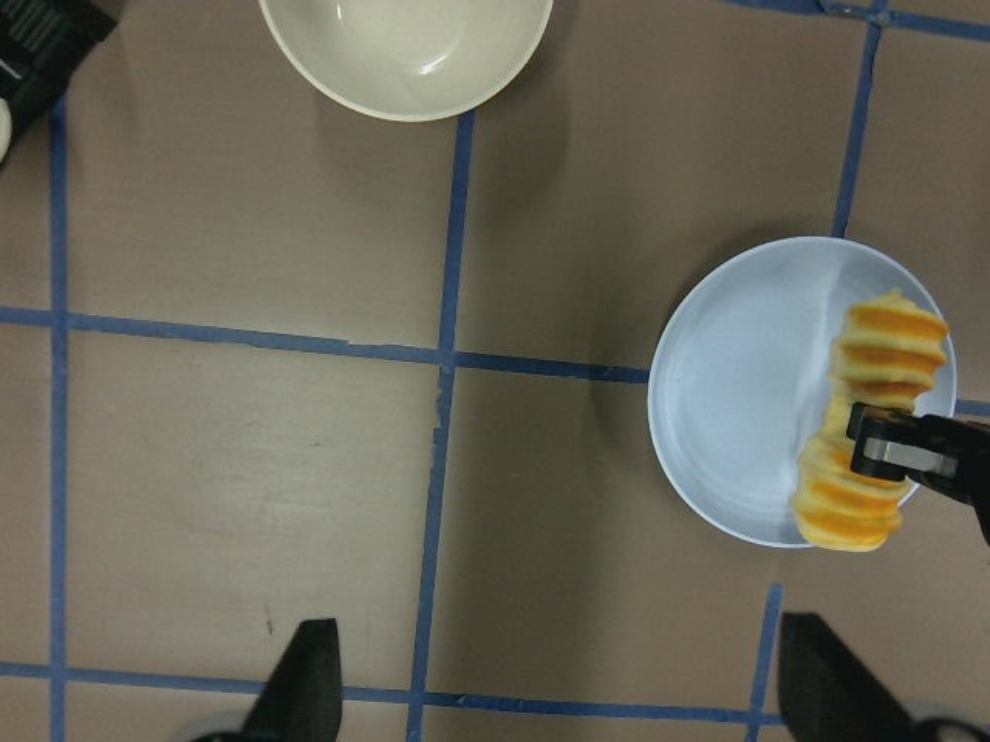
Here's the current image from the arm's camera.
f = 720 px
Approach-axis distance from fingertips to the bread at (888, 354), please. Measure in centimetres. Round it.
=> Roughly 22 cm.
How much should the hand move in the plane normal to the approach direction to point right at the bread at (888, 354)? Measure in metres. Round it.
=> Right by 0.19 m; up by 0.04 m.
